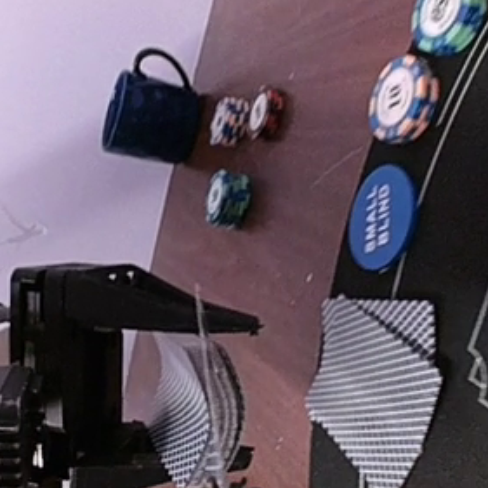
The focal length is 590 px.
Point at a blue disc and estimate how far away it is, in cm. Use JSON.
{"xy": [382, 214], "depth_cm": 26.0}
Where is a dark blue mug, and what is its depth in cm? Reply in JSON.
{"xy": [151, 122], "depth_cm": 58.1}
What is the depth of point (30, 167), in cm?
68.7
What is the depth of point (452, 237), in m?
0.219
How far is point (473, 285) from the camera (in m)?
0.201
